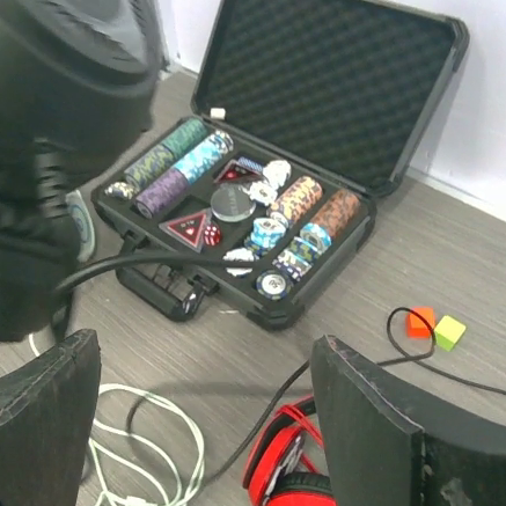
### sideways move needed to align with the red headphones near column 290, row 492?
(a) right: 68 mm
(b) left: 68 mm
(a) right: 68 mm

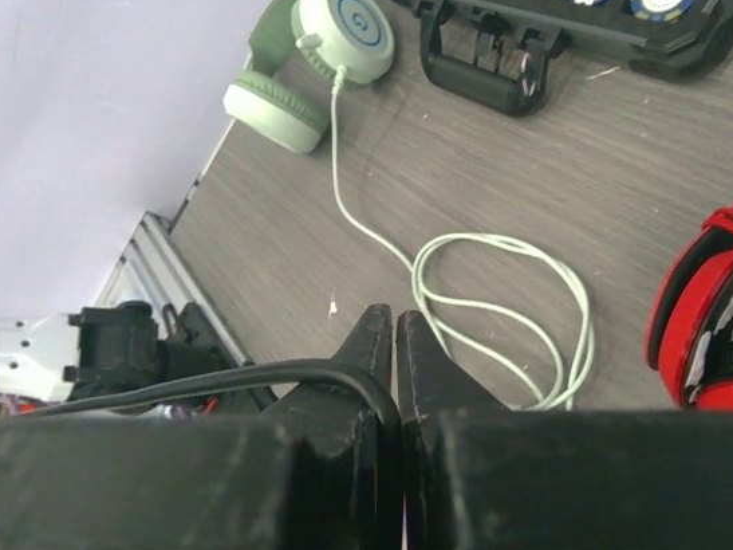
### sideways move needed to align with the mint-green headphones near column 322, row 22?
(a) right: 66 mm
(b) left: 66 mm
(b) left: 66 mm

